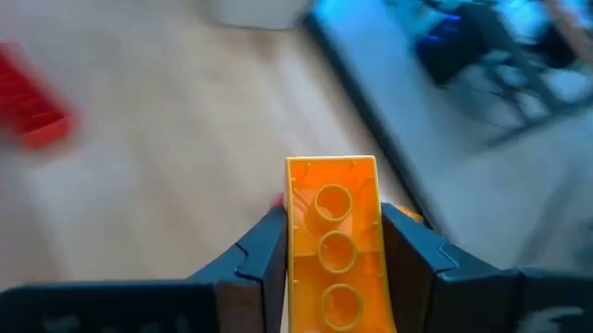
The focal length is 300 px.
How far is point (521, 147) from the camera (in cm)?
200.5
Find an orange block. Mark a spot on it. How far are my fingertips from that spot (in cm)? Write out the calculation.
Where the fingertips would meet: pixel (331, 219), depth ≈ 10.9 cm
Orange block: pixel (338, 291), depth ≈ 8.9 cm
Ahead = object depth - fingertip depth = 8.9 - 10.9 = -2.0 cm
Right of the fingertips ≈ 0.0 cm
Down from the fingertips ≈ 1.8 cm
Straight-line distance = sqrt(ahead^2 + right^2 + down^2) = sqrt((-2.0)^2 + 0.0^2 + 1.8^2) = 2.7 cm
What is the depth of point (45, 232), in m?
0.178
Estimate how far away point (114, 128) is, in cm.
22.4
